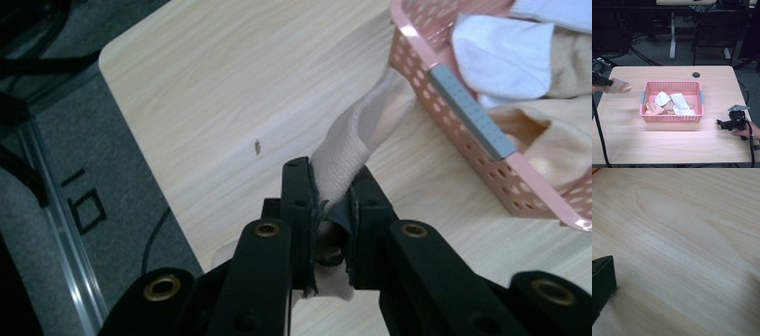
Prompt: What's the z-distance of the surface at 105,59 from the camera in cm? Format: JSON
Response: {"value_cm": 36.5}

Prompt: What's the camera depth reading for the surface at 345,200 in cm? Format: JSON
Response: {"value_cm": 9.8}

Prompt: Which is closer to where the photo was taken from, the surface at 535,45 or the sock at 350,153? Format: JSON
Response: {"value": "sock at 350,153"}

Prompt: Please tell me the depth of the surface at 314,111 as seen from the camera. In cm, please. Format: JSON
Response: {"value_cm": 31.3}

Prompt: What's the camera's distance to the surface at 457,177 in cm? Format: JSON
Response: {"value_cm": 28.2}

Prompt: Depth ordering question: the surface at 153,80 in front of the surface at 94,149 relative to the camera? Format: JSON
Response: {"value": true}

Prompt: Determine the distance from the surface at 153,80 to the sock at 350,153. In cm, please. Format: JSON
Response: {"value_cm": 32.4}

